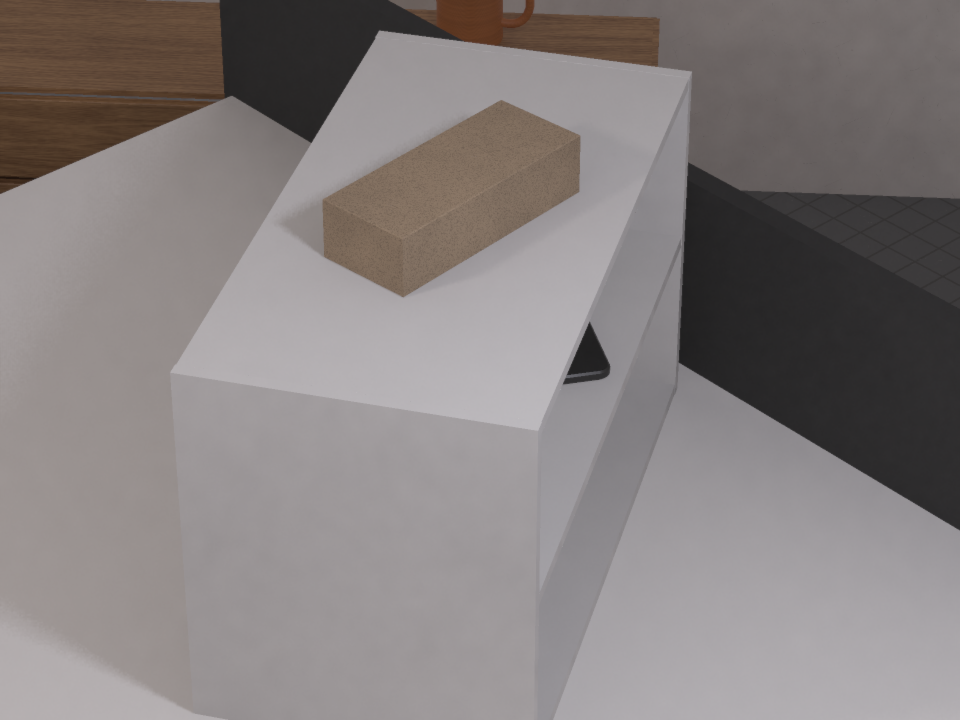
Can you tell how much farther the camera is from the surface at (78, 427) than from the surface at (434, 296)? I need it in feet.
About 1.3 feet.
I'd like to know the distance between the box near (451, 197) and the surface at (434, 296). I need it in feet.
About 0.2 feet.
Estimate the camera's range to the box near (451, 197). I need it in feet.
About 7.0 feet.
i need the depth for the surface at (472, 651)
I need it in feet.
About 6.9 feet.
